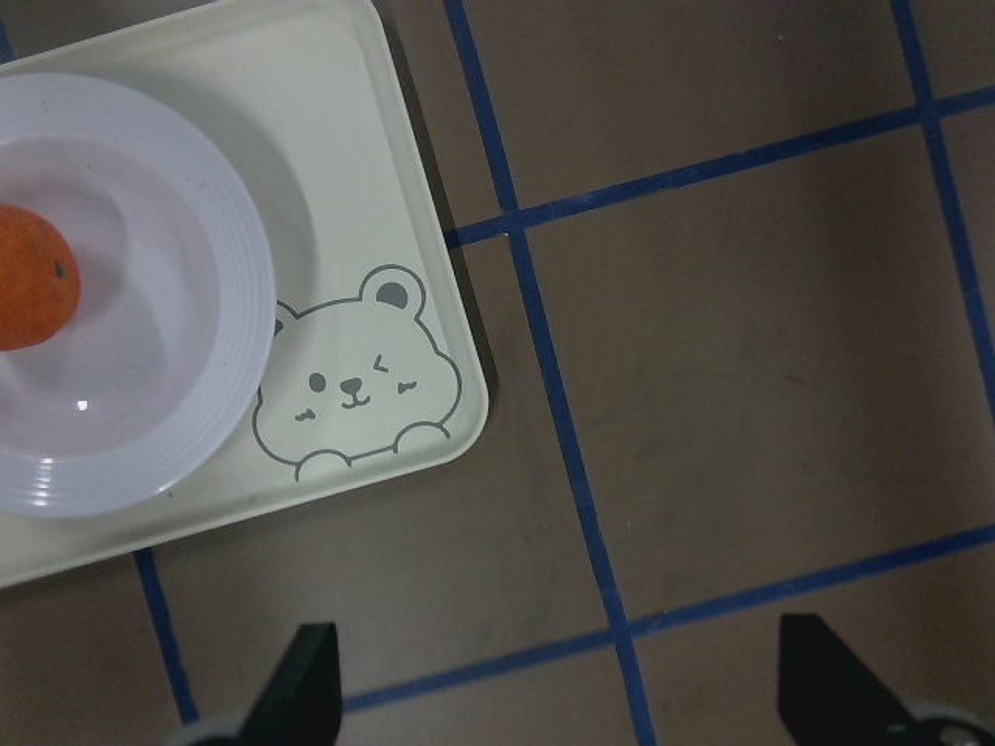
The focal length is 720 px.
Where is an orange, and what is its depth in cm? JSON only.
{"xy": [39, 272], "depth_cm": 34.1}
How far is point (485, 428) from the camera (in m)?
0.40
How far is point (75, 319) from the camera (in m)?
0.39
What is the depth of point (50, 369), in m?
0.39
